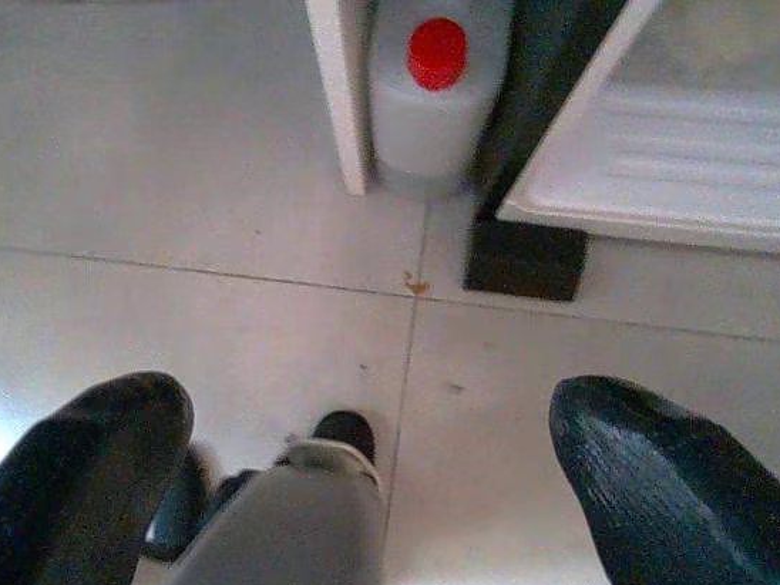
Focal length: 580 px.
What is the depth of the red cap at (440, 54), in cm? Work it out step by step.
Actual span ≈ 4.1 cm
Opposite edges: (407, 54), (467, 54)
Span in pixels = 467 − 407 = 60 px
Depth = focal length × actual span ÷ span in pixels = 580 × 4.1 ÷ 60 = 39.6 cm
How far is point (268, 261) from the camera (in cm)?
63.6
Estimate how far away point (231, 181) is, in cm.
64.6
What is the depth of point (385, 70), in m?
0.423
